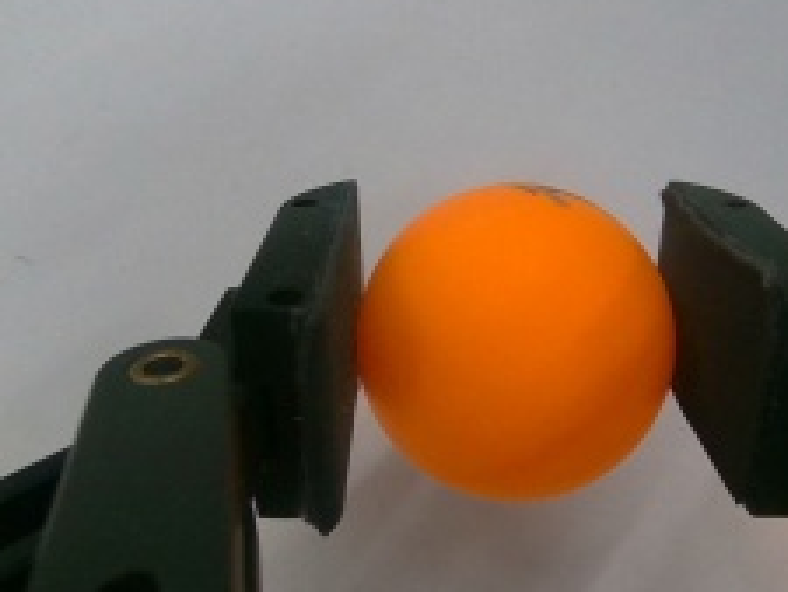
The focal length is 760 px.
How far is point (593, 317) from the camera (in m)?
0.086
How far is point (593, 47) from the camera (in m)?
0.185
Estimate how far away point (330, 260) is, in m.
0.091
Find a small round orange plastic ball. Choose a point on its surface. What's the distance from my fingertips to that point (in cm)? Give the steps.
Where the fingertips would meet: at (494, 279), depth: about 10.8 cm
Small round orange plastic ball: at (516, 313), depth: about 8.5 cm
Forward = object depth - fingertip depth = 8.5 - 10.8 = -2.3 cm
Right of the fingertips: about 0.1 cm
Down from the fingertips: about 0.5 cm
Total distance = sqrt(forward^2 + right^2 + down^2) = sqrt((-2.3)^2 + 0.1^2 + 0.5^2) = 2.4 cm
